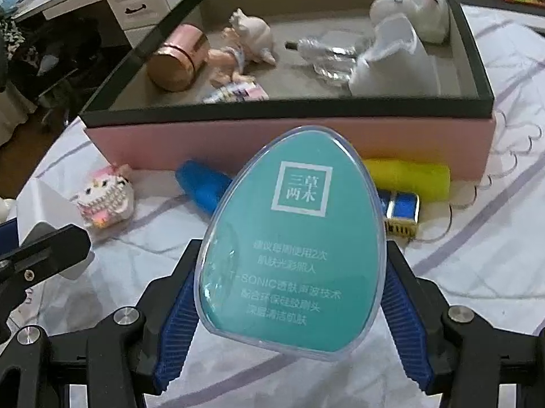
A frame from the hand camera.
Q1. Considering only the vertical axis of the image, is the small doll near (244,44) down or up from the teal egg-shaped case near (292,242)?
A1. up

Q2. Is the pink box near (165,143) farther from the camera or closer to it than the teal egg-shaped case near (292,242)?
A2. farther

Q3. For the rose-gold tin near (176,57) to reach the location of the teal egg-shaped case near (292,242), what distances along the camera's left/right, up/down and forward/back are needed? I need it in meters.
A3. right: 0.100 m, down: 0.112 m, back: 0.191 m

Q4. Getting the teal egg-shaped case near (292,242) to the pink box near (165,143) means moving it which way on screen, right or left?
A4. left

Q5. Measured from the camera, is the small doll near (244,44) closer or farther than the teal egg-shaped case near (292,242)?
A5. farther

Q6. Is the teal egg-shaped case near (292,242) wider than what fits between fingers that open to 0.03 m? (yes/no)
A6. yes

